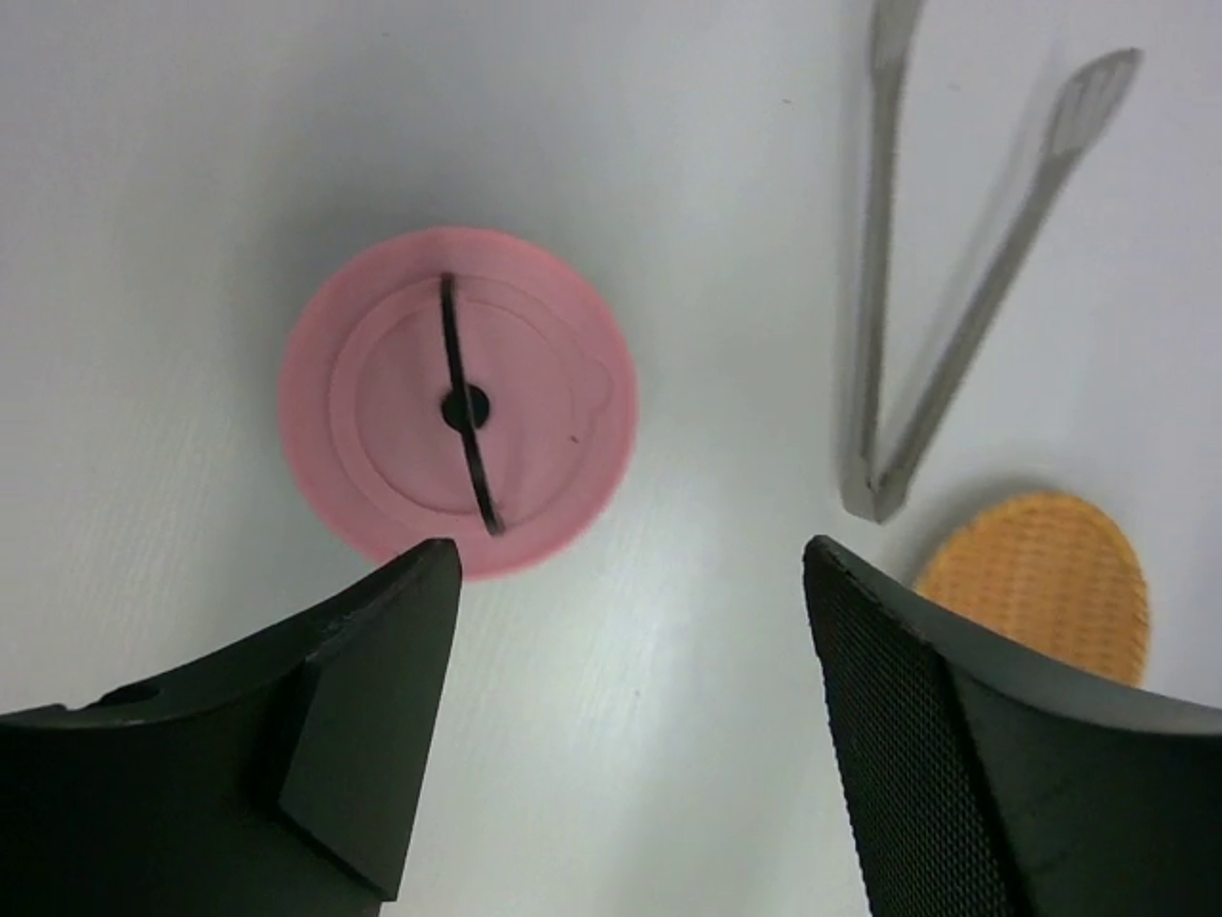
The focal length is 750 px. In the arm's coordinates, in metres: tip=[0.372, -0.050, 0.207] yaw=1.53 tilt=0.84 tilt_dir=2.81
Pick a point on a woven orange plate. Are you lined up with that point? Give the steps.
Woven orange plate: at (1041, 568)
Where the gripper would land, going straight down: (523, 489)
Gap right in the picture ≈ 0.302 m
Gap up in the picture ≈ -0.061 m
Picture right, in the arm's axes = (cos(yaw), sin(yaw)) = (cos(1.53), sin(1.53)) = (0.041, 0.999)
Picture up, in the arm's axes = (-sin(yaw), cos(yaw)) = (-0.999, 0.041)
Move = gap right × picture right + gap up × picture up = 0.302 × (0.041, 0.999) + (-0.061) × (-0.999, 0.041) = (0.073, 0.299) m
Target = tip + move = (0.372, -0.050) + (0.073, 0.299) = (0.445, 0.249) m
Distance to move = √(0.073² + 0.299²) = 0.308 m
Lined up (within 0.02 m)? 0.308 ≥ 0.02, so no
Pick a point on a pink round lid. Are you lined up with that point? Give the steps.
Pink round lid: at (371, 438)
Where the gripper would land, going straight down: (523, 489)
Gap right in the picture ≈ -0.051 m
Gap up in the picture ≈ 0.019 m
Picture right, in the arm's axes = (cos(yaw), sin(yaw)) = (cos(1.53), sin(1.53)) = (0.041, 0.999)
Picture up, in the arm's axes = (-sin(yaw), cos(yaw)) = (-0.999, 0.041)
Move = gap right × picture right + gap up × picture up = -0.051 × (0.041, 0.999) + 0.019 × (-0.999, 0.041) = (-0.021, -0.050) m
Target = tip + move = (0.372, -0.050) + (-0.021, -0.050) = (0.351, -0.100) m
Distance to move = √((-0.021)² + (-0.050)²) = 0.054 m
Lined up (within 0.02 m)? 0.054 ≥ 0.02, so no
